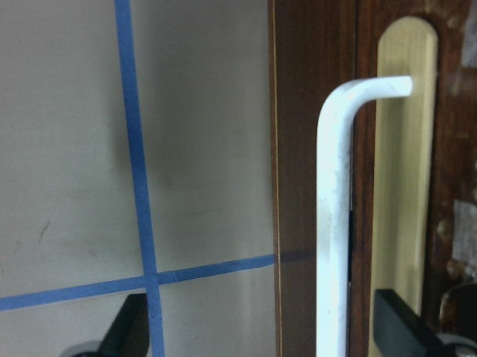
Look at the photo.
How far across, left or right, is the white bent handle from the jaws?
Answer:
Right: 2.8cm.
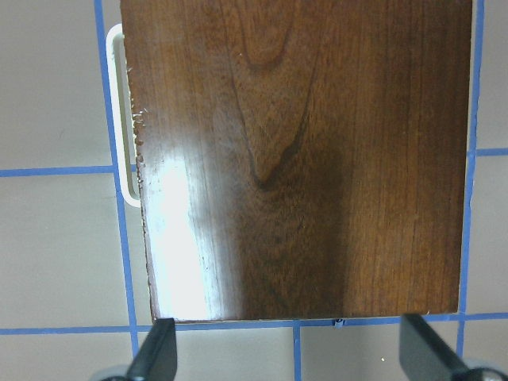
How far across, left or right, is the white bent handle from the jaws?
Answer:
Left: 13.9cm.
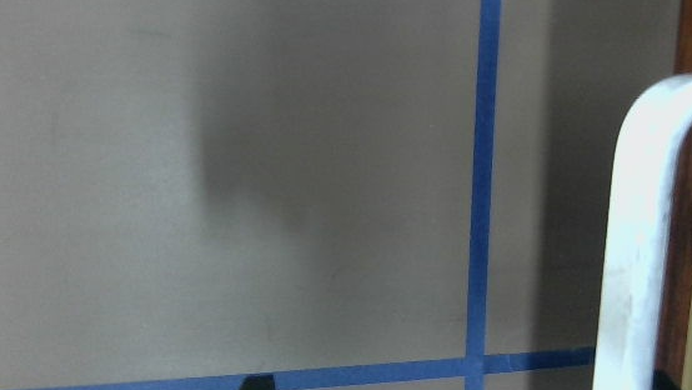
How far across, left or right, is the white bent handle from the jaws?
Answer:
Right: 4.8cm.
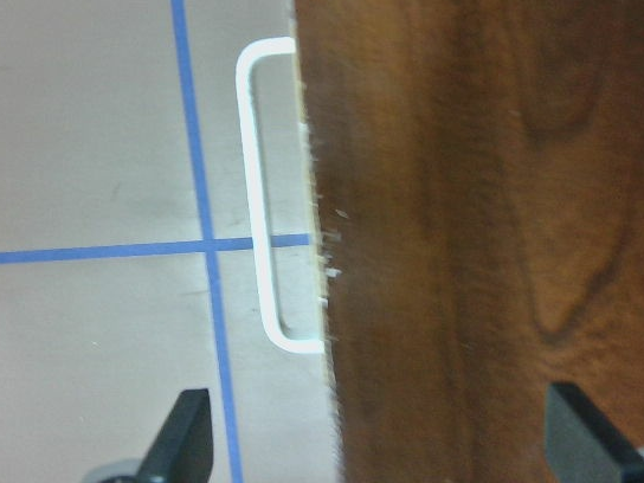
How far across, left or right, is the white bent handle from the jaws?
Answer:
Left: 5.5cm.
